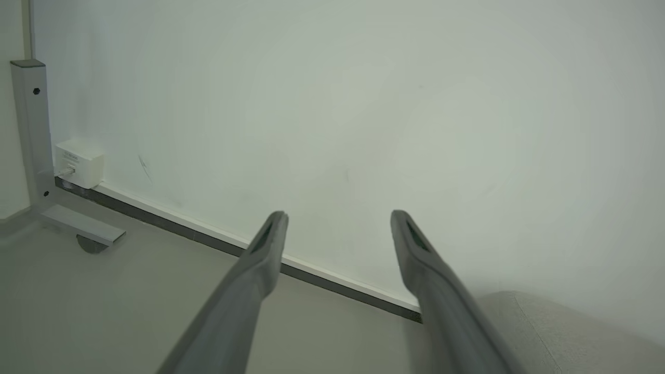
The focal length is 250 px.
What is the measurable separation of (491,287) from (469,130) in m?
0.489

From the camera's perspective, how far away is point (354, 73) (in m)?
0.488

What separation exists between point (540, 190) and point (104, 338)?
95.8 centimetres

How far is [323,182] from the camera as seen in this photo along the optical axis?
1.966 ft

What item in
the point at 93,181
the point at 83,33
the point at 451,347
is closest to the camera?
the point at 451,347

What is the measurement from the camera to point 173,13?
1.485ft

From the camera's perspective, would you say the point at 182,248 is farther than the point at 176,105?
Yes

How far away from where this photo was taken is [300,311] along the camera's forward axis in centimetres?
66.8

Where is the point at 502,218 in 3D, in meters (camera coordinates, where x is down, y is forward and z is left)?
(0.049, 0.621, -0.423)

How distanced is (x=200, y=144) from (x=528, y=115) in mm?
706

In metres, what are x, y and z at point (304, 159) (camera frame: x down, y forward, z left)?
(-0.089, 0.575, 0.063)

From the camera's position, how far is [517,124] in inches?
20.27

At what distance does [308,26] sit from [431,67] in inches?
9.59

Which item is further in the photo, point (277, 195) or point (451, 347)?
point (277, 195)

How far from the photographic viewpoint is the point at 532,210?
60.6 centimetres

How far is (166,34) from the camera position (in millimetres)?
470

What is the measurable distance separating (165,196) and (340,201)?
1.460ft

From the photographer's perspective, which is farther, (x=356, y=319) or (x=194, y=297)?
(x=356, y=319)

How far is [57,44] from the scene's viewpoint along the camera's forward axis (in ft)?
1.581

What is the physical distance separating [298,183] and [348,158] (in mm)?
133

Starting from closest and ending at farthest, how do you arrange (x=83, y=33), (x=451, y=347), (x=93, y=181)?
(x=451, y=347)
(x=83, y=33)
(x=93, y=181)

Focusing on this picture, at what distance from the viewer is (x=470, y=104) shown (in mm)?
503

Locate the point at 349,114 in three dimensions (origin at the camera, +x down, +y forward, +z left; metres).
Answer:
(-0.175, 0.524, -0.035)
